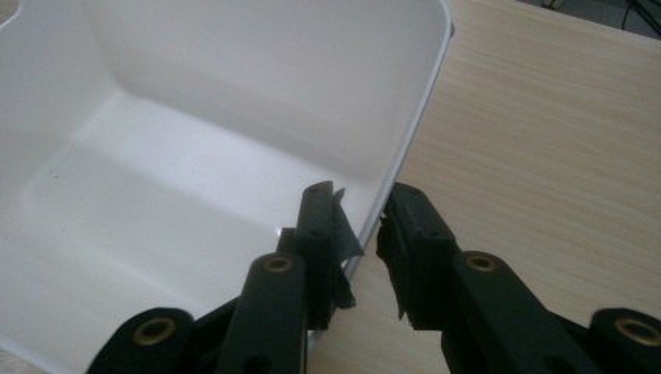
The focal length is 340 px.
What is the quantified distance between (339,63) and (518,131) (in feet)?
0.597

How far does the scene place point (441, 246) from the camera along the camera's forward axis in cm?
7.3

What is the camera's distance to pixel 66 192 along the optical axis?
0.825 ft

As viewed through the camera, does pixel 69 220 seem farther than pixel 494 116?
No

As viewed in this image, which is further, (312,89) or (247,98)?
(247,98)

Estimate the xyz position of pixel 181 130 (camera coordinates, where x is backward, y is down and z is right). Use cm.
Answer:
(-27.8, -4.7, -12.2)

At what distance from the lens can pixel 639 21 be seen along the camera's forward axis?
1401 mm

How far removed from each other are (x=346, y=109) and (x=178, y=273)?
0.524ft

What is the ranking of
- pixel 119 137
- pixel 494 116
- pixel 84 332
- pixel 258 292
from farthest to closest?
pixel 494 116 → pixel 119 137 → pixel 84 332 → pixel 258 292

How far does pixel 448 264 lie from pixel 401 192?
0.087 ft

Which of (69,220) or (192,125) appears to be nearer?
(69,220)

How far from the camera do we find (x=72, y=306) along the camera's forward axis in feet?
0.695

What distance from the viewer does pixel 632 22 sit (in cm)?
139.4

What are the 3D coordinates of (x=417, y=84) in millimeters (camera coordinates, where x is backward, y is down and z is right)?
(-183, -55, 47)

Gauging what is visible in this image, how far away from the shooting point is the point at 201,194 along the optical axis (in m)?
0.254

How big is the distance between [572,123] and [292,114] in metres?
0.251

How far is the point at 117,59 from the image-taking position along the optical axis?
0.269 meters

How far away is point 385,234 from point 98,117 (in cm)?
29.0

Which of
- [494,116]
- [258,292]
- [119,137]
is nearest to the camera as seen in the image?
[258,292]

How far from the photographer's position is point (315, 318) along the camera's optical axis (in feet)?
0.252

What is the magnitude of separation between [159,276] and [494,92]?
1.048 feet

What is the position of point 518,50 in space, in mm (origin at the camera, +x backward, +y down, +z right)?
(-342, -138, 191)

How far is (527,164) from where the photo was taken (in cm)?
28.1
